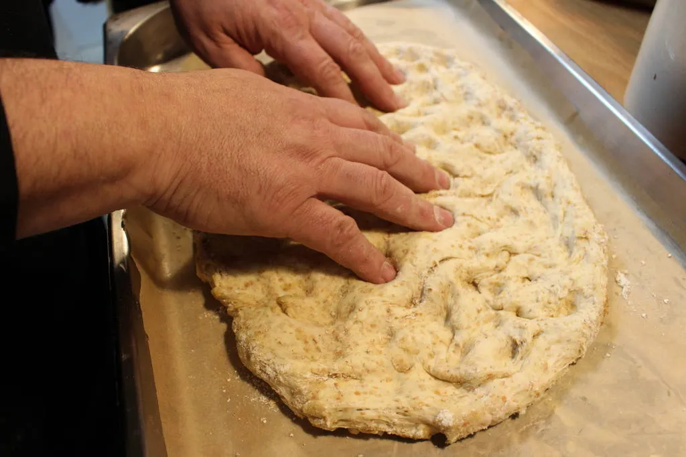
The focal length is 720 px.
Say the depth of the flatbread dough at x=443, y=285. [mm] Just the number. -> 447
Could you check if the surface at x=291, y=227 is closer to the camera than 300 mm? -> No.
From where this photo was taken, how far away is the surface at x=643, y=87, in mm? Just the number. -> 558
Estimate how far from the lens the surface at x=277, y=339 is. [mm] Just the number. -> 430
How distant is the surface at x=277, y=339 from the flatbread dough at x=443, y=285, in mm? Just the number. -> 108
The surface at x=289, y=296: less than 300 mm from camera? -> No.
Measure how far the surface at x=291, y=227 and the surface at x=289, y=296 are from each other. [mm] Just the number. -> 56
